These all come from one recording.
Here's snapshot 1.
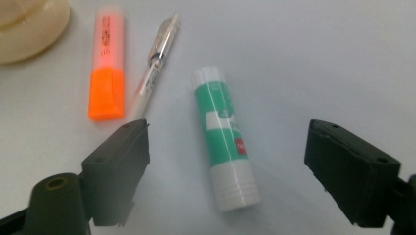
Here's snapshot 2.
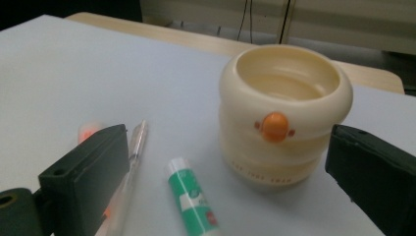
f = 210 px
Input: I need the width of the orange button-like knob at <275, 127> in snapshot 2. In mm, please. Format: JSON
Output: {"value_mm": 17}
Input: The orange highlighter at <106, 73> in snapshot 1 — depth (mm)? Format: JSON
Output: {"value_mm": 164}
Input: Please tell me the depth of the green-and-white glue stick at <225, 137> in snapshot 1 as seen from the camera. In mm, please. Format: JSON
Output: {"value_mm": 130}
